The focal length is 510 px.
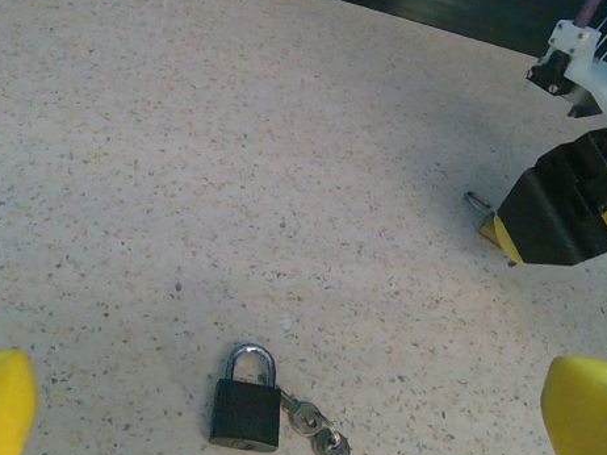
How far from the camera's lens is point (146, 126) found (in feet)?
1.154

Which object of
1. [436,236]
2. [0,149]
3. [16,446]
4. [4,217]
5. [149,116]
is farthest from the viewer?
[436,236]

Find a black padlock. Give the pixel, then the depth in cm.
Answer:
(247,408), 24.6 cm

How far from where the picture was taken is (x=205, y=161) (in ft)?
1.153

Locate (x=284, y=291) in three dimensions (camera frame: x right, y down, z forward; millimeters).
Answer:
(-12, 38, 308)

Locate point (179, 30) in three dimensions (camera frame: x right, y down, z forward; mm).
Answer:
(-110, -173, 436)

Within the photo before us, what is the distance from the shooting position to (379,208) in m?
0.382

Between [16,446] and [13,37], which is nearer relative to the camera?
[16,446]

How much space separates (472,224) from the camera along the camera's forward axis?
406mm

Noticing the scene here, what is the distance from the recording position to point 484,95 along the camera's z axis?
547 millimetres

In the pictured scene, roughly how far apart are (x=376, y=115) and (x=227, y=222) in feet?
0.652

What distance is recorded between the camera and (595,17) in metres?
0.627

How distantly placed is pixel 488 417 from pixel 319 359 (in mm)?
104

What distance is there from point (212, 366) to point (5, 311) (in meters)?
0.105

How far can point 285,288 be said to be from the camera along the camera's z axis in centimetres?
30.9

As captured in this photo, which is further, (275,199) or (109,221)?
(275,199)

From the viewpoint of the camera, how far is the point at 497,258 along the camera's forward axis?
1.285 ft

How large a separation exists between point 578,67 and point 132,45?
1.060 ft
